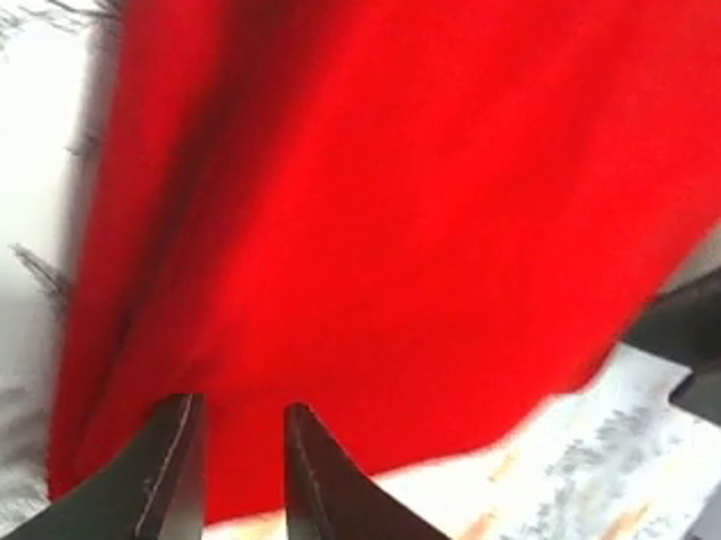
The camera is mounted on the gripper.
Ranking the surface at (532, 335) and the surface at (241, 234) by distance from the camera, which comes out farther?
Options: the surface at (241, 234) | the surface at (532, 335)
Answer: the surface at (532, 335)
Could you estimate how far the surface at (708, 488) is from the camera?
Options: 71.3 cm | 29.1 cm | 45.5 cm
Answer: 71.3 cm
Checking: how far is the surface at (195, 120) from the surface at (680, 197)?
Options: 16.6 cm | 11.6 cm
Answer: 16.6 cm
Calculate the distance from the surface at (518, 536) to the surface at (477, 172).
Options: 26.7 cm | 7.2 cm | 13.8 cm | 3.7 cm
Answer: 26.7 cm
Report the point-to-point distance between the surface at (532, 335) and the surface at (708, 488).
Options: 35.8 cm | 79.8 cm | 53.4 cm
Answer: 53.4 cm
